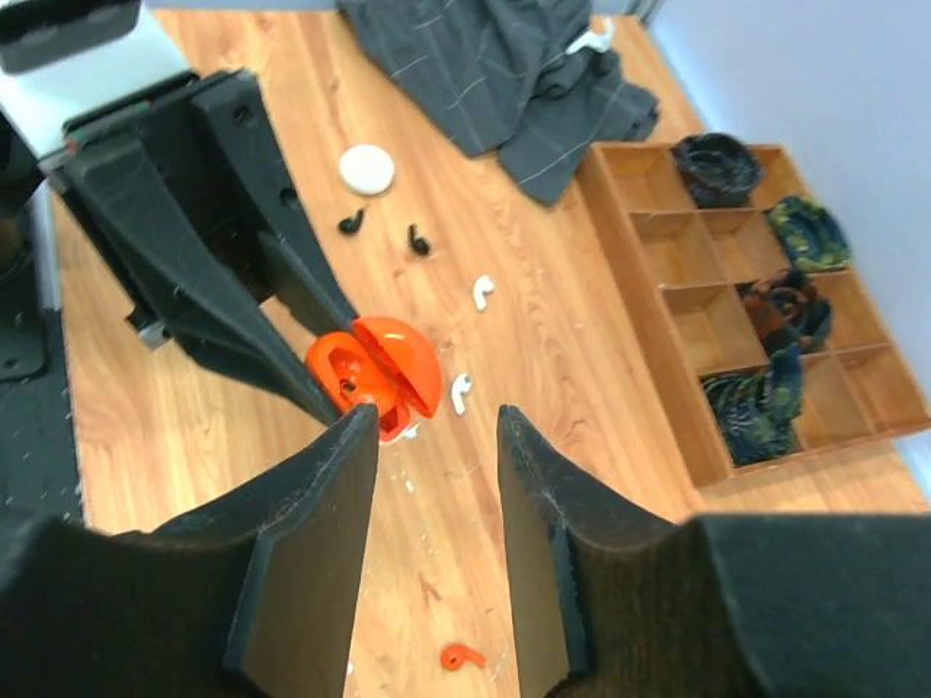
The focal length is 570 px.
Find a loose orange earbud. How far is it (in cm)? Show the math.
Pixel: (461, 656)
Opposite edges: (441, 658), (485, 658)
Size in pixels = 485 - 441 = 44 px
True size ≈ 3.1 cm
Distance from the camera = focal length · true size / size in pixels = 570 · 3.1 / 44 = 40.2 cm
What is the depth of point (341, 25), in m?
0.615
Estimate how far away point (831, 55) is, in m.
0.590
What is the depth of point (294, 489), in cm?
9.0
